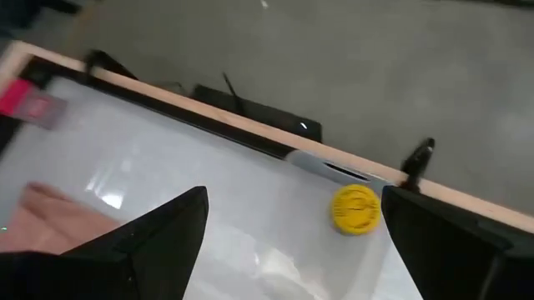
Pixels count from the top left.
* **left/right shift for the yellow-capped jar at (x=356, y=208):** right 73 mm
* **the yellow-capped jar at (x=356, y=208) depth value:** 266 mm
